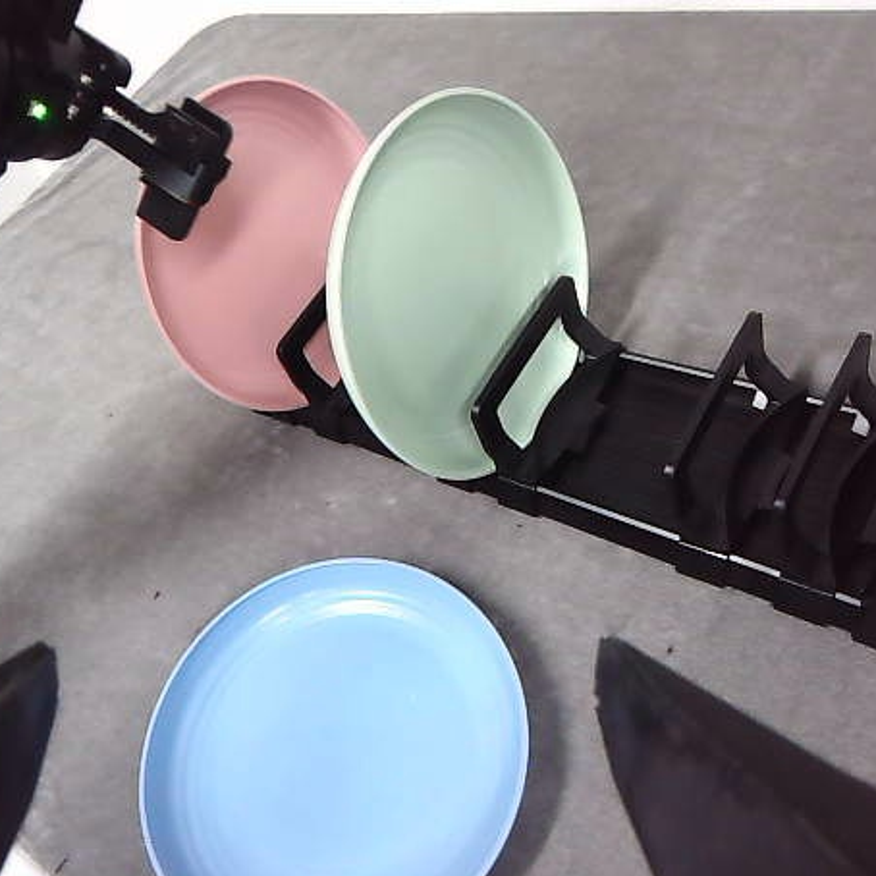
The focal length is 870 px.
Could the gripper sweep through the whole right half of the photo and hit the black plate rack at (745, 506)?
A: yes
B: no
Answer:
A
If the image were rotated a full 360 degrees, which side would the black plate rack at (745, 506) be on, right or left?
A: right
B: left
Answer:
A
